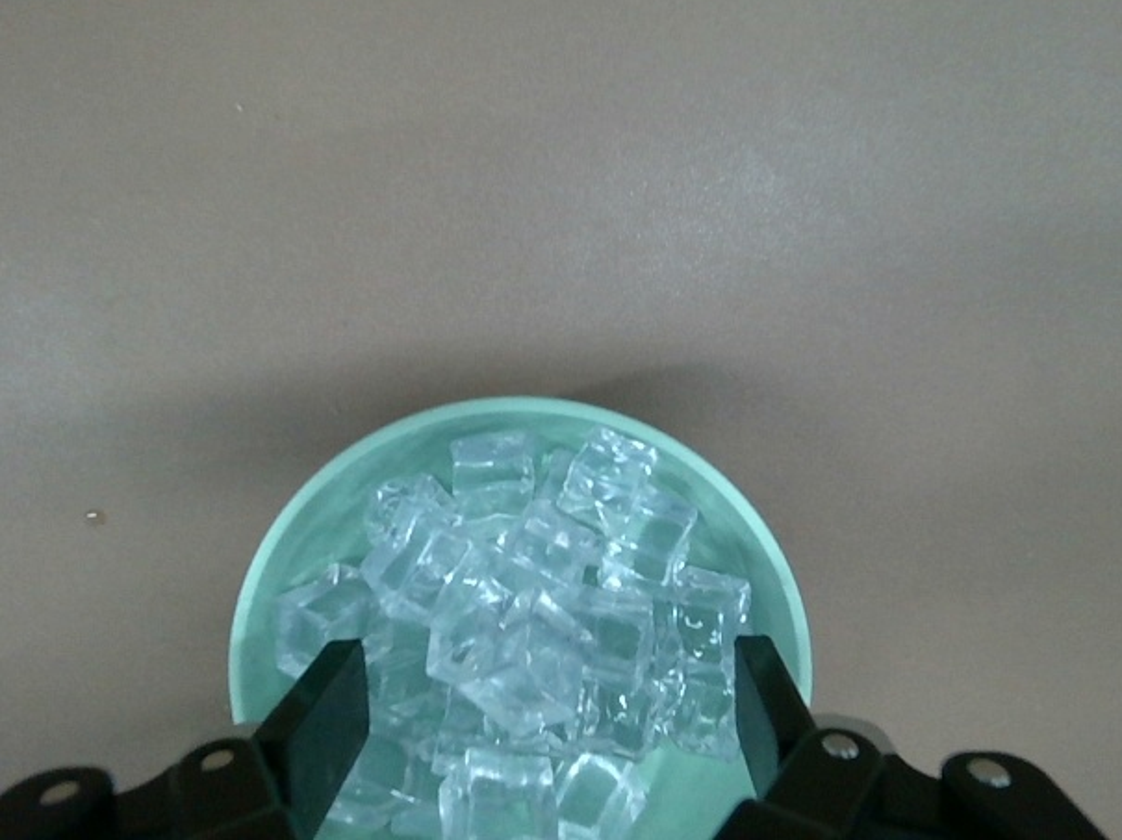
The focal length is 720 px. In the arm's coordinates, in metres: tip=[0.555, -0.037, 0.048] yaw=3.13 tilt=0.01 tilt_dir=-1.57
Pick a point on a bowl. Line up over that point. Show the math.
Bowl: at (279, 564)
Going straight down, the gripper lands at: (553, 637)
Gap right in the picture: about -0.063 m
Gap up in the picture: about 0.021 m
Picture right, in the arm's axes = (cos(yaw), sin(yaw)) = (cos(3.13), sin(3.13)) = (-1.000, 0.012)
Picture up, in the arm's axes = (-sin(yaw), cos(yaw)) = (-0.012, -1.000)
Move = gap right * picture right + gap up * picture up = -0.063 * (-1.000, 0.012) + 0.021 * (-0.012, -1.000) = (0.063, -0.022) m
New position = tip + move = (0.555, -0.037) + (0.063, -0.022) = (0.618, -0.059) m
Distance to move = sqrt(0.063^2 + (-0.022)^2) = 0.067 m
Already lined up (within 0.02 m)? 0.067 >= 0.02, so no
